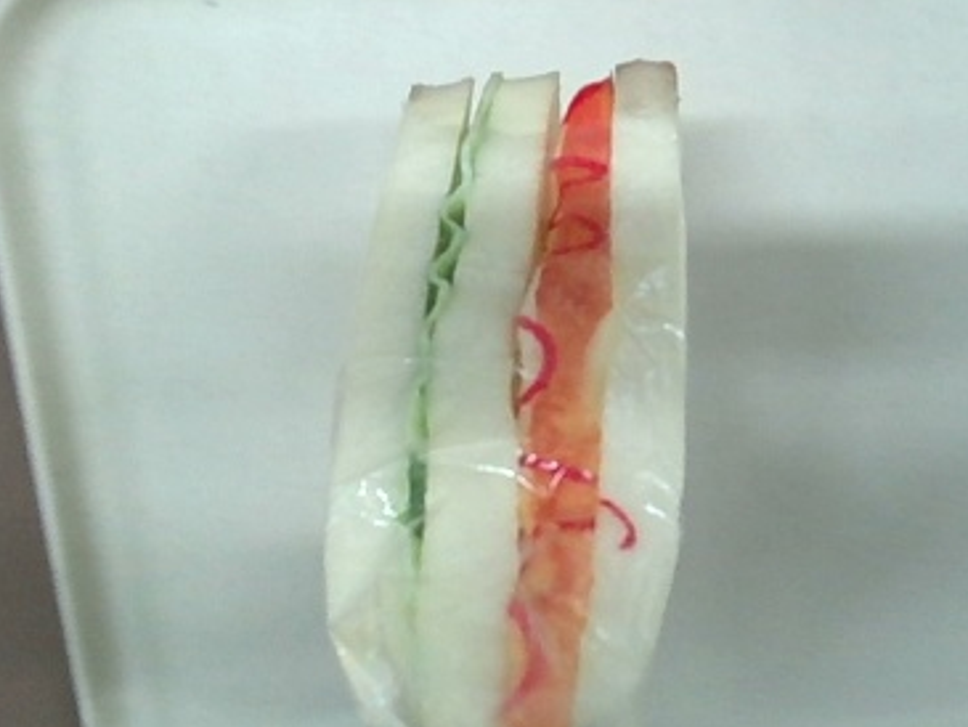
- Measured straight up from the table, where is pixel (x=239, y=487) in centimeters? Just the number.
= 0.0
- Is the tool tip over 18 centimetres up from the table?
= no
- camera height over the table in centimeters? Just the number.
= 24.6
